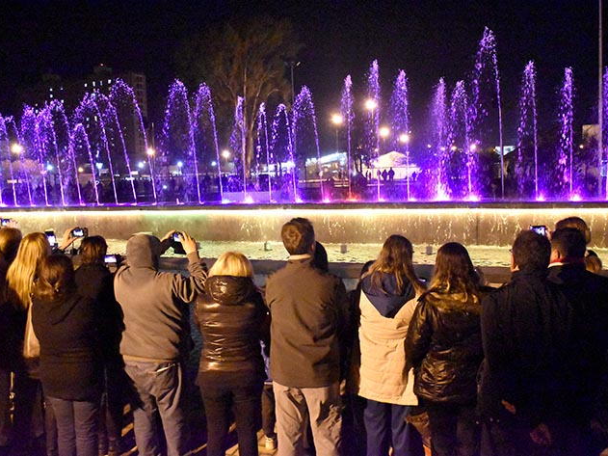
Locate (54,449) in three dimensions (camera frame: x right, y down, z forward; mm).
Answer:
(-1920, 1705, 4218)

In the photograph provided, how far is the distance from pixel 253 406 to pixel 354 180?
22.2 metres

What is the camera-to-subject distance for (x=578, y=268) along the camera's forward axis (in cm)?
320

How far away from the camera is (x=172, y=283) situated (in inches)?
147

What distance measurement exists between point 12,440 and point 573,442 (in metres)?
4.13

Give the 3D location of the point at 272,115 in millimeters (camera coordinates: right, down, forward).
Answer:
(-2366, -8411, 40503)

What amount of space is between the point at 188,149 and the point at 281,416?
5476cm

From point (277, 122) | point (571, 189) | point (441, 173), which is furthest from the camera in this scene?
point (277, 122)

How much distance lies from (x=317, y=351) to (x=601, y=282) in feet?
5.74

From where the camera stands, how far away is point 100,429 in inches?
168

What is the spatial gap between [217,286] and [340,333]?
0.87m

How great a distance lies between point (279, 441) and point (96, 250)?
1947 millimetres

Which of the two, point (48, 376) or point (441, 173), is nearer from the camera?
point (48, 376)

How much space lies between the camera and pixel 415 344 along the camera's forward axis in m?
3.28

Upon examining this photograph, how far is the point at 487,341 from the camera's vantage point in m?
2.97

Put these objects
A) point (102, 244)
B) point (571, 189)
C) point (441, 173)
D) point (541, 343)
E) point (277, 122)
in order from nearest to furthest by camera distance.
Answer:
point (541, 343) < point (102, 244) < point (571, 189) < point (441, 173) < point (277, 122)

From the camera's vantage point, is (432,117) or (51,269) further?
(432,117)

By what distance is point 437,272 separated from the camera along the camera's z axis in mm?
3294

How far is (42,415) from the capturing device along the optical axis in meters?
4.57

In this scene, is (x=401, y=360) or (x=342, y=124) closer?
(x=401, y=360)

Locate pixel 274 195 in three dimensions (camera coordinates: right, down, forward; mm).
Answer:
(-1217, -1340, 22190)

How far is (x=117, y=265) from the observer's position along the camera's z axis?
5979 mm

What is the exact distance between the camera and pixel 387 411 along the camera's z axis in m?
3.65
